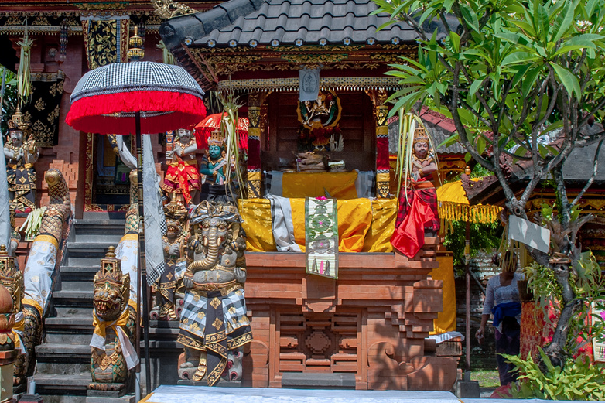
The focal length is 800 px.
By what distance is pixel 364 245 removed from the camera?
29.0 ft

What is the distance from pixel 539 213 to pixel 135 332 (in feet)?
16.2

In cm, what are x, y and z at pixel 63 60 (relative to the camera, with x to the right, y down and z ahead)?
(-389, -228, 1265)

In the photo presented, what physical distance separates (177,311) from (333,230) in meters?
2.29

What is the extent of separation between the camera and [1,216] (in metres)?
8.08

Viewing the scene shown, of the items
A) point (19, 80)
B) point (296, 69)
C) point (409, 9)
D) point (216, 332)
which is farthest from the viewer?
point (19, 80)

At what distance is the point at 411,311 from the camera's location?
868 cm

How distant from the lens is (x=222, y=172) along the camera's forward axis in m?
8.84

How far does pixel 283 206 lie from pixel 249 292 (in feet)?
3.20

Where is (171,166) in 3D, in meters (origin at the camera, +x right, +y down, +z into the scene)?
(-1.61, -0.43, 9.74)

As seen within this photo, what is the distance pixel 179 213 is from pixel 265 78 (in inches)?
74.1

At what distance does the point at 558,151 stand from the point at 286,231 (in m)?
3.12

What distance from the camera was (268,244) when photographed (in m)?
8.72

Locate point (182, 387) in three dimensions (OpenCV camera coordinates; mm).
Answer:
(-821, 1261, 5525)

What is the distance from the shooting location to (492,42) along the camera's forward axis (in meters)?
6.01

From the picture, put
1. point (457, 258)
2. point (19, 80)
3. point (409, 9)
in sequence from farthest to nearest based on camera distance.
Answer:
point (457, 258) > point (19, 80) > point (409, 9)

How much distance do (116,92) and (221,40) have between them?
209 cm

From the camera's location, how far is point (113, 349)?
9226 millimetres

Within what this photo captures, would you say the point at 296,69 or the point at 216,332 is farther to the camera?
the point at 296,69

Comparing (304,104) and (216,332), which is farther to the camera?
(304,104)

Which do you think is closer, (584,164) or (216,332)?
(216,332)

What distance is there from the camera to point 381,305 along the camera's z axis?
874 cm

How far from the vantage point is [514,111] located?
6645mm
